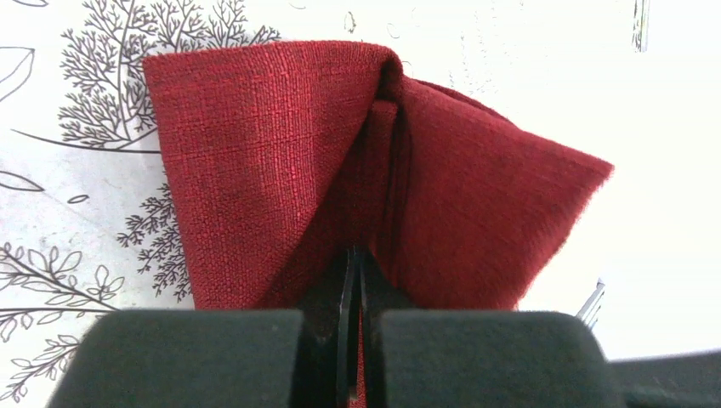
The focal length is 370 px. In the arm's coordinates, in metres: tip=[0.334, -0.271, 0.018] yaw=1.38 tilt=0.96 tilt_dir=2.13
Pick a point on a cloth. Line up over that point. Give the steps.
Cloth: at (329, 153)
Going straight down, the gripper lands at: (343, 248)
Gap right in the picture: about -0.026 m
Gap up in the picture: about 0.044 m
Picture right, in the arm's axes = (cos(yaw), sin(yaw)) = (cos(1.38), sin(1.38)) = (0.190, 0.982)
Picture up, in the arm's axes = (-sin(yaw), cos(yaw)) = (-0.982, 0.190)
Move = gap right * picture right + gap up * picture up = -0.026 * (0.190, 0.982) + 0.044 * (-0.982, 0.190) = (-0.048, -0.017) m
Goal = tip + move = (0.334, -0.271) + (-0.048, -0.017) = (0.286, -0.288) m
Length of the move = sqrt((-0.048)^2 + (-0.017)^2) = 0.051 m
Lined up before moving (within 0.02 m)? 0.051 >= 0.02, so no
